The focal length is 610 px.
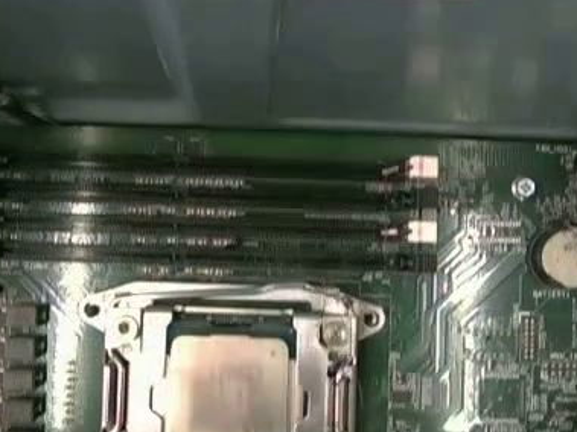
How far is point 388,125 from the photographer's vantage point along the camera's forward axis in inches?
8.08

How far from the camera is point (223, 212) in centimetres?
20.3

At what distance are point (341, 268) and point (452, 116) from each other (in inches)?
2.38

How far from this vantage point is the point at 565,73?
0.493 ft

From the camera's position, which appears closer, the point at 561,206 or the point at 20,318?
the point at 20,318

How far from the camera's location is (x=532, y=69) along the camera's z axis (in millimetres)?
147

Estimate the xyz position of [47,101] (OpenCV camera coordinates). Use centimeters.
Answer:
(-7.9, -3.8, 19.4)

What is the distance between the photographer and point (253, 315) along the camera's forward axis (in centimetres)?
20.0

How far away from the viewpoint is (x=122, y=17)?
0.12m

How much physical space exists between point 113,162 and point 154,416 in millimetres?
85

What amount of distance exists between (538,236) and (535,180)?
0.77 inches

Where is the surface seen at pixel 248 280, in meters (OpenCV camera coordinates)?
(-0.013, 0.022, 0.202)

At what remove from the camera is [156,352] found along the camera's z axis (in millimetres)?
193

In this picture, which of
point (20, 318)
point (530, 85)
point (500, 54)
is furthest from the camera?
point (20, 318)

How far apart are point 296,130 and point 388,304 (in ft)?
0.22

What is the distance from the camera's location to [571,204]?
0.21m

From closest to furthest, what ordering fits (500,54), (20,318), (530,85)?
(500,54) → (530,85) → (20,318)

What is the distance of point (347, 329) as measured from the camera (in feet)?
0.65

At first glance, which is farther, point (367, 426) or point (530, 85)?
point (367, 426)

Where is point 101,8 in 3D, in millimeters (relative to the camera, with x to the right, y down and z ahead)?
(-38, -42, 120)

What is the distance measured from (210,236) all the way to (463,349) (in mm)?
94

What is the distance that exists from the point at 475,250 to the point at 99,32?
0.14 m

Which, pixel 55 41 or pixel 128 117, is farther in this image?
pixel 128 117
